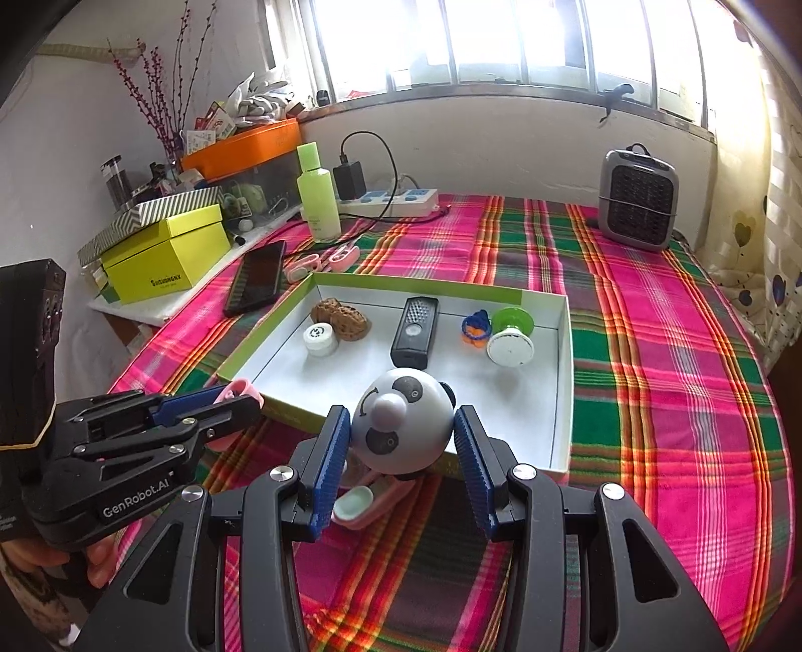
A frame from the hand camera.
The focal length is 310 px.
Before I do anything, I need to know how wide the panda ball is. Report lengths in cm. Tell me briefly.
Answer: Just about 3.9 cm.
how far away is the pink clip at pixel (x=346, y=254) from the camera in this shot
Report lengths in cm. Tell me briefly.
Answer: 35.7 cm, roughly.
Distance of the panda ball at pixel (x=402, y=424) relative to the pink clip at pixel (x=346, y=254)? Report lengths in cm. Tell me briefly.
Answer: About 28.6 cm apart.
